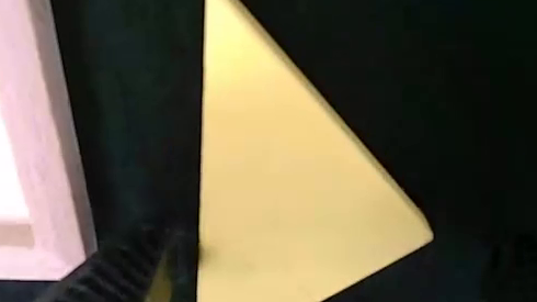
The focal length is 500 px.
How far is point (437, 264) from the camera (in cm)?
11.8
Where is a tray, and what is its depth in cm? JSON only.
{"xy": [41, 111], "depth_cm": 9.6}
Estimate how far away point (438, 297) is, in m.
0.124
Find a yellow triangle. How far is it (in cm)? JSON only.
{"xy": [283, 189], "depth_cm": 10.8}
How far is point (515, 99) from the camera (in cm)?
9.6
